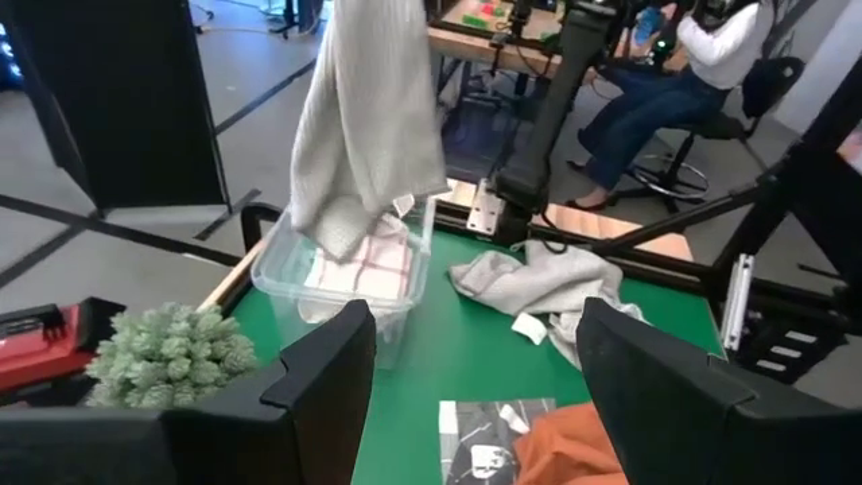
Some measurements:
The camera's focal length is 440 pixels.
Which way is the small green plant at pixel <178, 350>, left or right of the gripper jaws? Use a full sentence.
Measured against the claw, the small green plant at pixel <178, 350> lies left.

What's the sideways correction so the jaws line up with the rust-orange towel at pixel <567, 457>, in m? Use a full sentence.
To be in line with the rust-orange towel at pixel <567, 457>, the fingertips should slide 0.119 m right.

With 0.38 m more along my pointing direction, would I still be short of the rust-orange towel at pixel <567, 457>? Reply YES or NO.
NO

